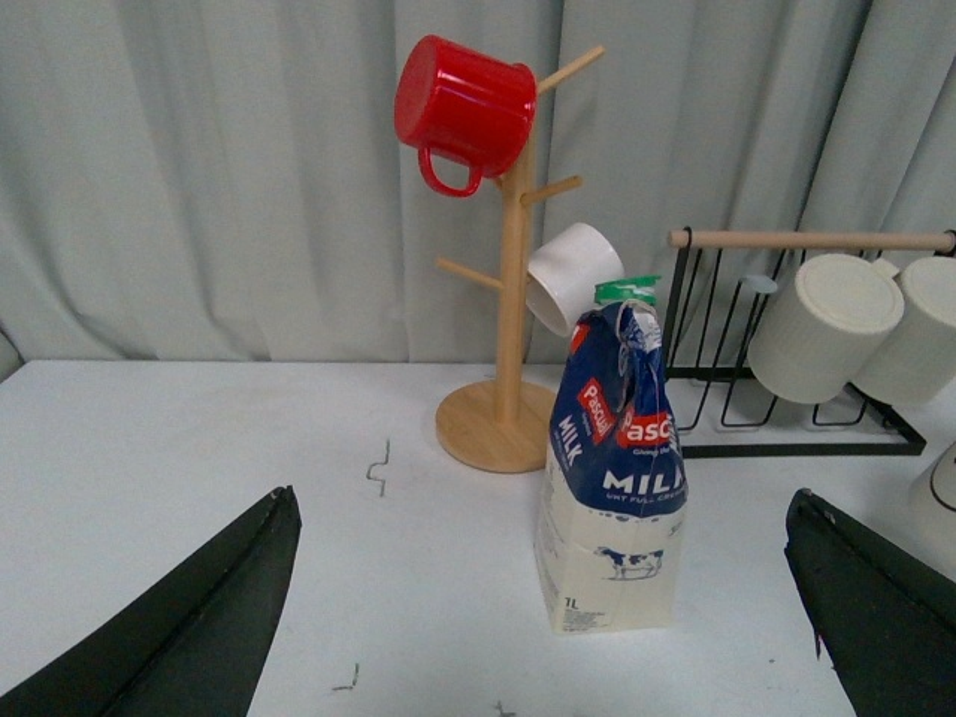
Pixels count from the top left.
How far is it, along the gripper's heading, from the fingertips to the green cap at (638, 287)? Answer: About 20.1 centimetres, forward only.
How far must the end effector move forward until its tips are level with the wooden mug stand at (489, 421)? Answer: Around 35.5 centimetres to go.
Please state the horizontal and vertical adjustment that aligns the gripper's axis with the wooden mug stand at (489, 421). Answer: The alignment correction needed for the wooden mug stand at (489, 421) in the tool frame is 0.1 centimetres to the right and 23.6 centimetres down.
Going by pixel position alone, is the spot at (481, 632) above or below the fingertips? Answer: The spot at (481, 632) appears below the fingertips in the picture.
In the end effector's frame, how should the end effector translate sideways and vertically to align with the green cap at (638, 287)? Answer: In the end effector's frame, pointing the fingers straight at the green cap at (638, 287) calls for a shift of 7.1 centimetres to the right and 4.5 centimetres down.
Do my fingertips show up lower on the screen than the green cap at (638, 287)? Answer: Yes.
